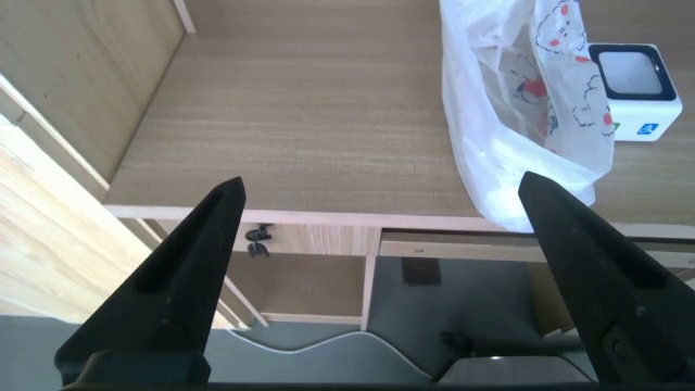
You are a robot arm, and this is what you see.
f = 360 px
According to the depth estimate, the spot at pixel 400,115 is 469 millimetres from the camera.
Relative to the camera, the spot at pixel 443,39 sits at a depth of 407 millimetres.
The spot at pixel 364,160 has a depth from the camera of 427 millimetres.
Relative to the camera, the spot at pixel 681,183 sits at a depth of 419 millimetres.
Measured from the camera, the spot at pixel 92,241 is 501 millimetres away.
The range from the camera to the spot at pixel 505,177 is 323 millimetres.
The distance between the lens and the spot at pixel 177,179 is 410 millimetres.
